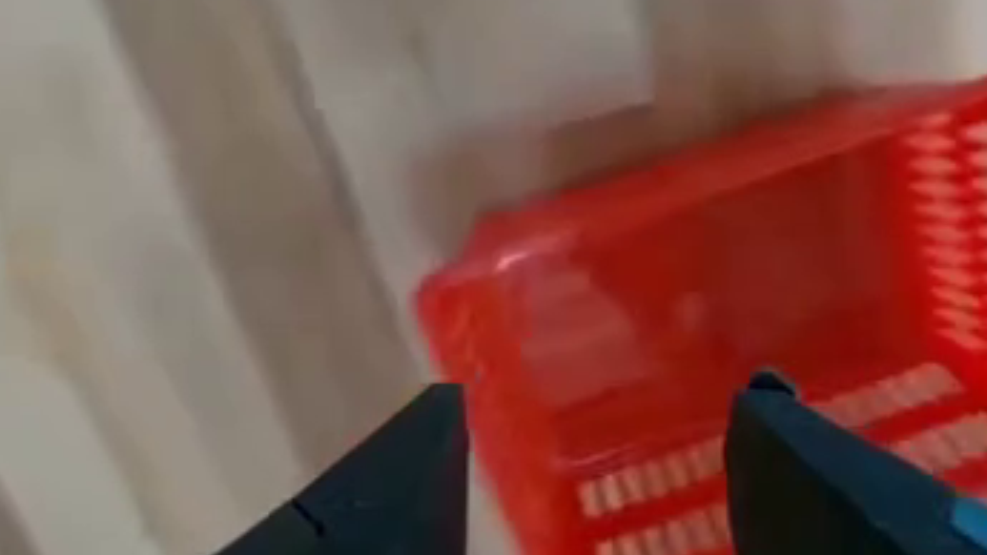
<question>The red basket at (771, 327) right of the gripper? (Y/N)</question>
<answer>Y.</answer>
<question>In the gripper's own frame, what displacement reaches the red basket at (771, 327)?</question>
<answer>Right: 68 millimetres, then down: 63 millimetres, then forward: 163 millimetres.</answer>
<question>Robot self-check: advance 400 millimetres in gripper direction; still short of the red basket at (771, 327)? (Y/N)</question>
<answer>N.</answer>
